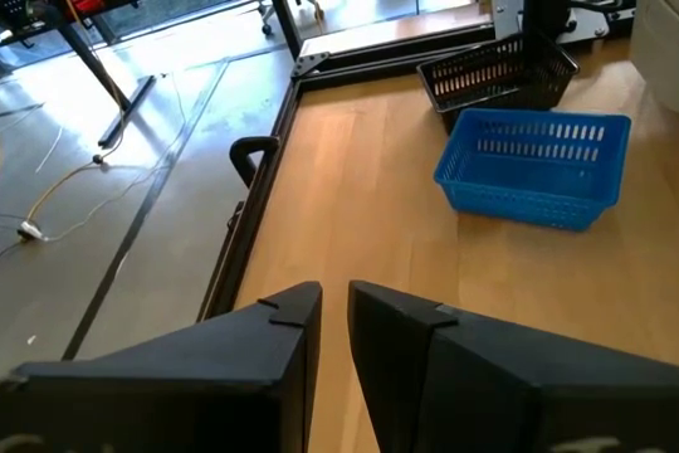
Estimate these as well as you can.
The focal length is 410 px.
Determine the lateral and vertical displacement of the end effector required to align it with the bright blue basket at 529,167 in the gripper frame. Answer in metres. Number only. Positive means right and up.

(0.253, -0.034)

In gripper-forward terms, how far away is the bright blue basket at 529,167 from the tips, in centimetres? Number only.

36.5

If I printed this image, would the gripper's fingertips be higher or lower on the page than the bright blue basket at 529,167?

lower

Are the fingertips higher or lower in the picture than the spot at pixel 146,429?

higher

